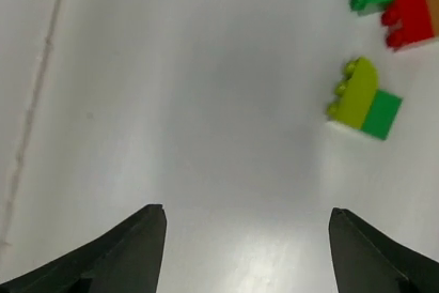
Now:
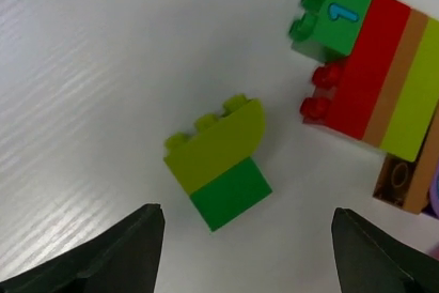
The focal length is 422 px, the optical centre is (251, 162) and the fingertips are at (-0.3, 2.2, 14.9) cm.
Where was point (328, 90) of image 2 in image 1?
[396, 23]
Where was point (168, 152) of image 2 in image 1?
[328, 116]
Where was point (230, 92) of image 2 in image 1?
[341, 64]
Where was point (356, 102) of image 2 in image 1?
[416, 18]
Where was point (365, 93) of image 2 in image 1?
[419, 10]
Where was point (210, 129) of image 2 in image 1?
[346, 91]
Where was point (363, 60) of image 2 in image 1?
out of view
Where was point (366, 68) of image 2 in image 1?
out of view
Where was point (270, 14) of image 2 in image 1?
[335, 7]
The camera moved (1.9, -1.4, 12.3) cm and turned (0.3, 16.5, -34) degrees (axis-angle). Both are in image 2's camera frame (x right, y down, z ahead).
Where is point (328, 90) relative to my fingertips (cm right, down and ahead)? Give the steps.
Match in image 1: (396, 23)
Lens distortion: small
With the camera's turn undone = (396, 23) rotated by (-0.3, -16.5, 34) degrees = (323, 99)
Disparity in y = 99 - 90 = 9 px, too small to triangulate
Estimated depth ≈ 19.3 cm
Right of the camera = (x - centre x) * depth / focal length = (328 - 251) * 19.3 / 422 = 3.5 cm
Down from the camera = (y - centre y) * depth / focal length = (90 - 162) * 19.3 / 422 = -3.3 cm
From the fingertips = (right, down, depth) - fingertips = (3.5, -3.3, 19.3) - (-0.3, 2.2, 14.9) = (3.8, -5.5, 4.4) cm
If I closed now, would that point be between the fingertips? no
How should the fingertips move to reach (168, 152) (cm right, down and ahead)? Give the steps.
Match in image 1: (328, 116)
Lens distortion: small
With the camera's turn undone = (328, 116) rotated by (-0.3, -16.5, 34) degrees = (224, 134)
Disparity in x = 224 - 168 = 56 px
Pixels from centre = 224 - 251 = -27 px
Depth = (focal length * move right - pixels from centre * move ahead) / disparity = (422 * 1.9 - (-27) * 12.3) / 56 = (801.8 - (-332.1)) / 56 = 1133.9 / 56 = 20.2 cm
Right of the camera = (x - centre x) * depth / focal length = (168 - 251) * 20.2 / 422 = -4.0 cm
Down from the camera = (y - centre y) * depth / focal length = (152 - 162) * 20.2 / 422 = -0.5 cm
From the fingertips = (right, down, depth) - fingertips = (-4.0, -0.5, 20.2) - (-0.3, 2.2, 14.9) = (-3.7, -2.7, 5.3) cm
If I closed now, would that point be between the fingertips? no
